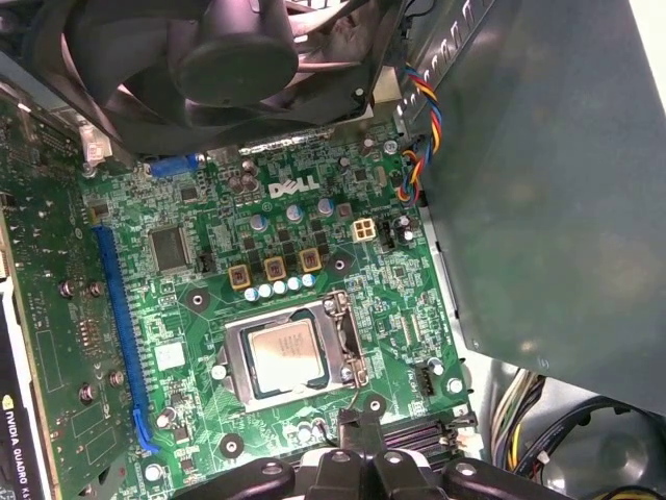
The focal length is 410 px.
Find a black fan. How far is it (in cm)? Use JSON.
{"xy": [179, 77], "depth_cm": 11.4}
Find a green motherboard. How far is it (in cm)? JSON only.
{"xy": [281, 297], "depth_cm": 21.3}
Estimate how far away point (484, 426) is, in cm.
22.6
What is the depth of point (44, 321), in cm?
14.4
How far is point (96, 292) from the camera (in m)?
0.180
